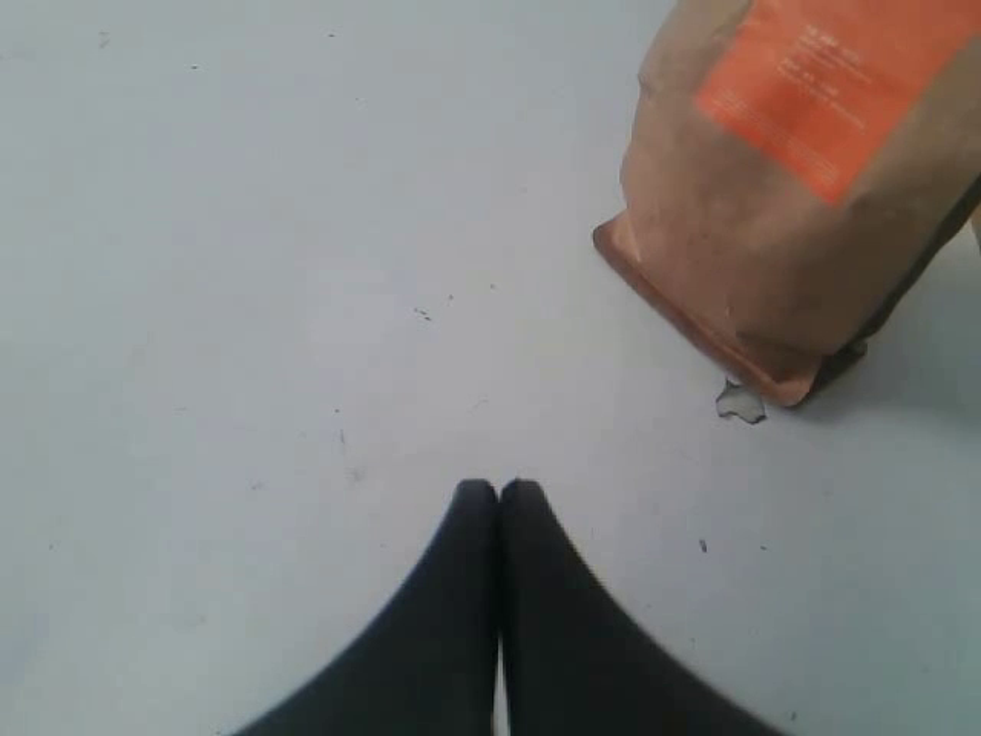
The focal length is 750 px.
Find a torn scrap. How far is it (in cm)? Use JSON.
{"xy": [741, 402], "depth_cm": 31.6}
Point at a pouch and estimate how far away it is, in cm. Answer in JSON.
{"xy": [782, 198], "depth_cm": 26.3}
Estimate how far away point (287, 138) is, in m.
0.387
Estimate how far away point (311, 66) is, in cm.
42.7
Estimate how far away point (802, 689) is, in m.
0.249
